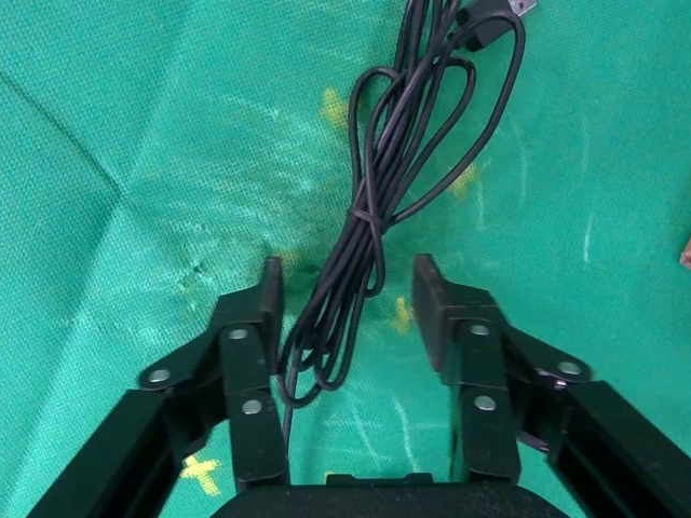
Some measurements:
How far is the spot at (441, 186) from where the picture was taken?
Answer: Its depth is about 0.161 metres.
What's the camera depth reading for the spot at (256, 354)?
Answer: 0.108 metres or so.
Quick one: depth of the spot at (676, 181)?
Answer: It's 0.207 metres away.
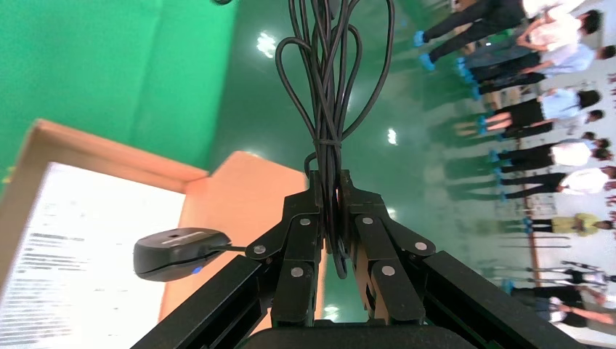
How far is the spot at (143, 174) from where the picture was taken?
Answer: Its depth is about 0.382 metres.
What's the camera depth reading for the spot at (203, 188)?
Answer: 0.394 metres or so.
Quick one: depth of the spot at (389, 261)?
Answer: It's 0.091 metres away.
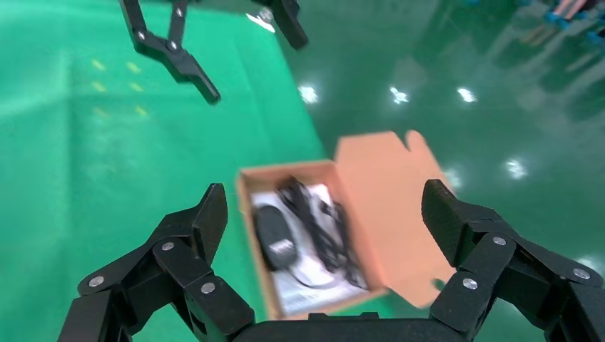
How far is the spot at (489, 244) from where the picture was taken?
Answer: Its depth is about 0.096 metres.
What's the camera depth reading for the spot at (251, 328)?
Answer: 0.069 metres or so.
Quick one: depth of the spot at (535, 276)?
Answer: It's 0.091 metres away.
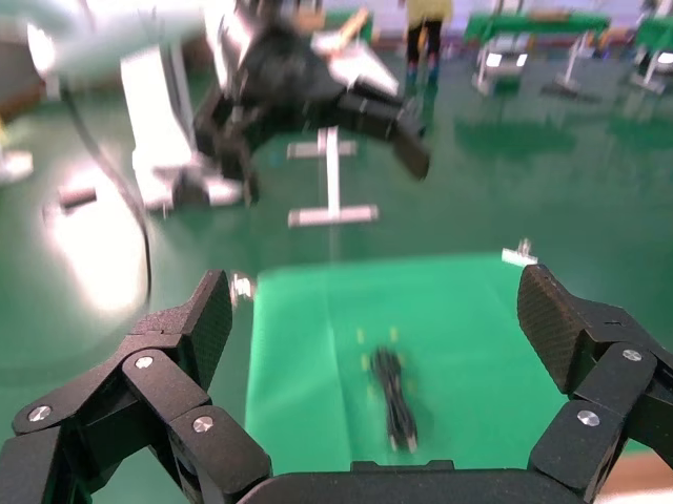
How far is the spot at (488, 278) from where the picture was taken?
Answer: Its depth is about 0.787 metres.
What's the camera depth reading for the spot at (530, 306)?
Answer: 0.142 metres or so.
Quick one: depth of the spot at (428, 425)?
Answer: It's 0.569 metres away.
